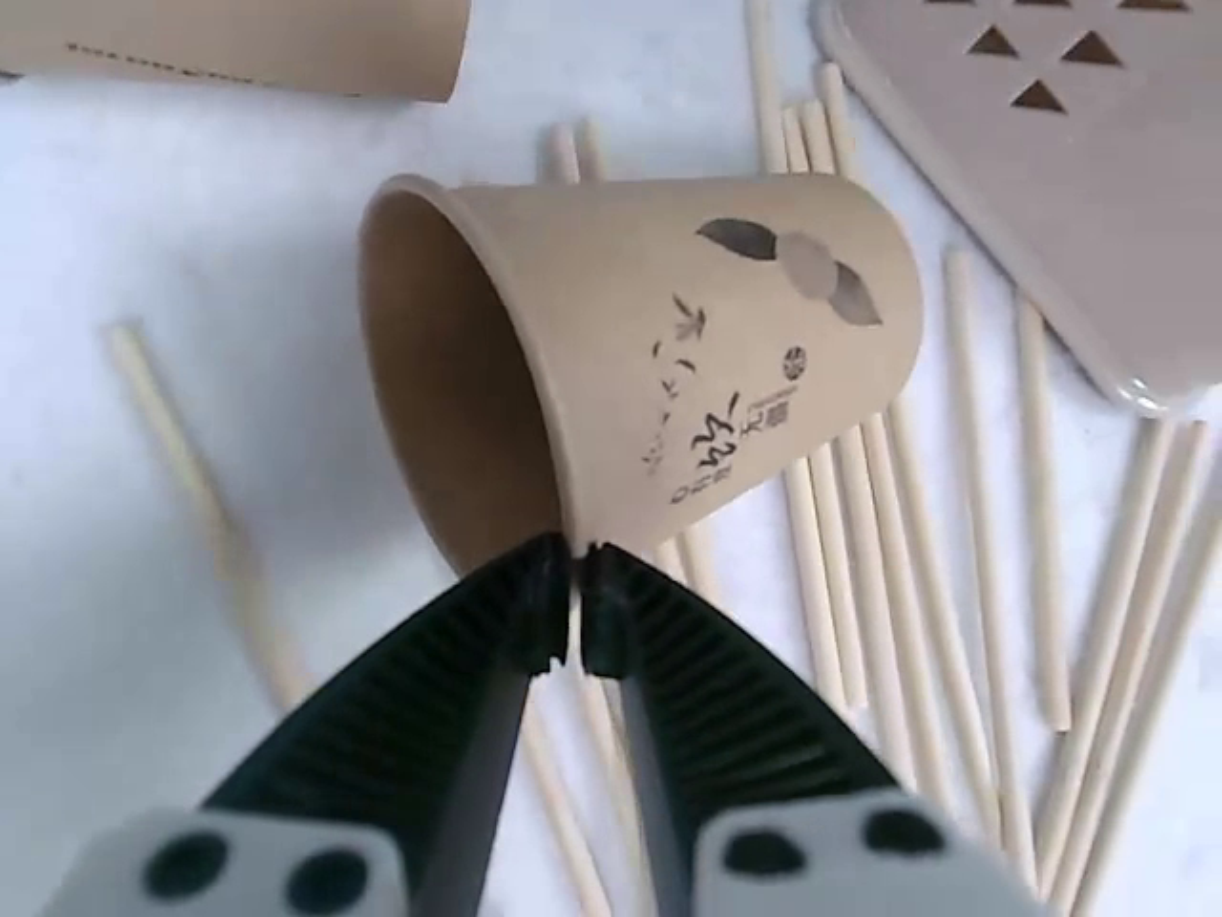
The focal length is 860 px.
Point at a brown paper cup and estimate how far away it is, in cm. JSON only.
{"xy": [604, 358], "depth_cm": 12.9}
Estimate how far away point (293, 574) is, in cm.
17.8
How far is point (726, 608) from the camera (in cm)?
19.7
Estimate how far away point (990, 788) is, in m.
0.201
